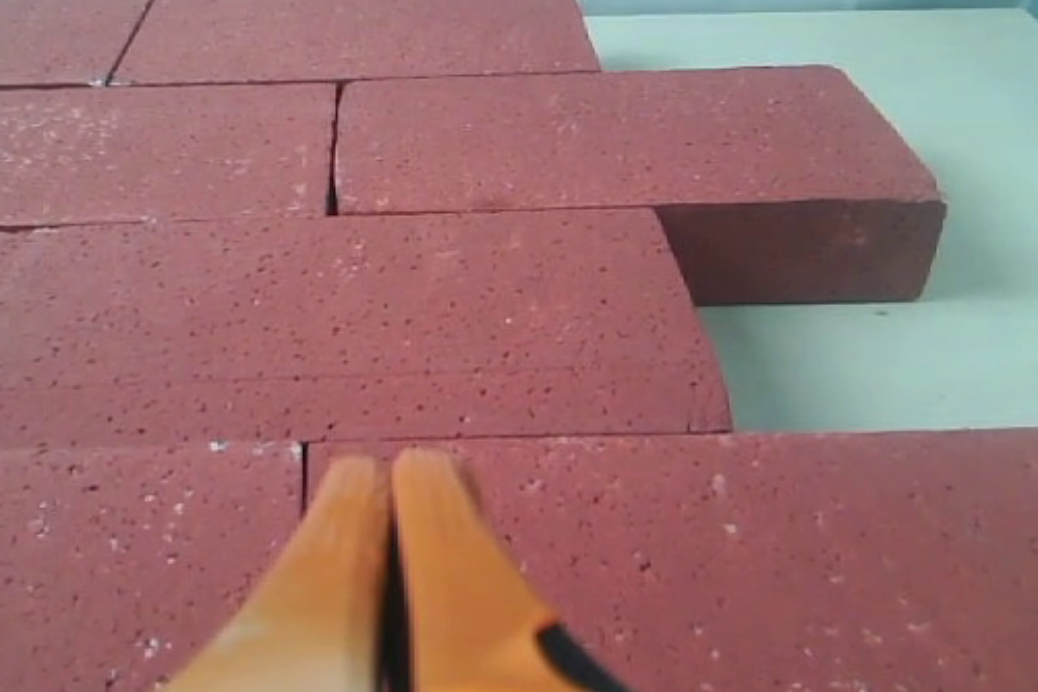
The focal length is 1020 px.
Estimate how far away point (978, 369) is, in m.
0.388
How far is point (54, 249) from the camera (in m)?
0.379
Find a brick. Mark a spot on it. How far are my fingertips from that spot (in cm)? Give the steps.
Where the fingertips would meet: at (396, 531), depth ≈ 12.0 cm
Brick: at (792, 197), depth ≈ 39.4 cm
Forward = object depth - fingertip depth = 39.4 - 12.0 = 27.4 cm
Right of the fingertips ≈ 15.1 cm
Down from the fingertips ≈ -5.6 cm
Straight-line distance = √(forward² + right² + down²) = √(27.4² + 15.1² + (-5.6)²) = 31.8 cm
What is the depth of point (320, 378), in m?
0.318
